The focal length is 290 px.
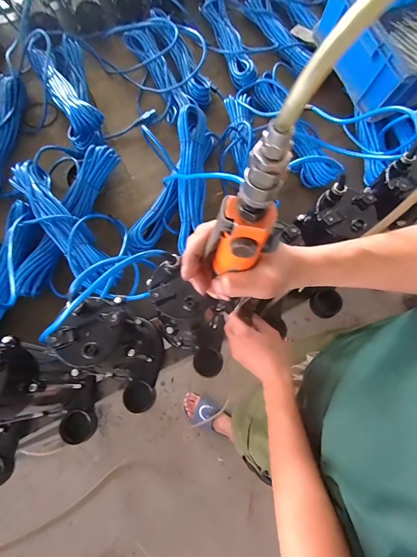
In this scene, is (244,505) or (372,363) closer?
(372,363)

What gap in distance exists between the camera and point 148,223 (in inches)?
24.06

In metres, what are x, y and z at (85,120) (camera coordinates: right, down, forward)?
(-0.272, -0.349, 0.641)

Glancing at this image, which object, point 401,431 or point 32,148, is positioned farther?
point 32,148

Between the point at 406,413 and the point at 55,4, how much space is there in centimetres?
132.5

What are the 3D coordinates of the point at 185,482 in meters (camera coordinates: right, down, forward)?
(-0.097, 0.846, 1.204)

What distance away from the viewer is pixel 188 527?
113.4 centimetres

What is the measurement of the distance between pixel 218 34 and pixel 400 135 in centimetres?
58.0

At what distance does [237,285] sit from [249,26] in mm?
996

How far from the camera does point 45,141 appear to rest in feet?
2.379

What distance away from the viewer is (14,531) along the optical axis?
45.29 inches

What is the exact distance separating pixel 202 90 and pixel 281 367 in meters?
0.695

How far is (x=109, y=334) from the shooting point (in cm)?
35.2

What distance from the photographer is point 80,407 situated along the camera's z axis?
51.7 cm

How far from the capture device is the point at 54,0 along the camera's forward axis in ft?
2.911

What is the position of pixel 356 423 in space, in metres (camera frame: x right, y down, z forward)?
(0.161, 0.158, 0.317)

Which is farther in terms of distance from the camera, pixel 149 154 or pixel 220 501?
pixel 220 501

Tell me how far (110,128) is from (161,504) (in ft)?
4.457

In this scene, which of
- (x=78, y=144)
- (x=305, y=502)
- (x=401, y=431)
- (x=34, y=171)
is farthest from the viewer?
(x=78, y=144)

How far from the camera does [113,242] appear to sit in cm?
65.8

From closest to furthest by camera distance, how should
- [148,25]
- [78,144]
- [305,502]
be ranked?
1. [305,502]
2. [78,144]
3. [148,25]

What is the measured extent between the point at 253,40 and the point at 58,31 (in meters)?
0.556

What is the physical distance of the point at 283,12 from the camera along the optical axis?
896 millimetres
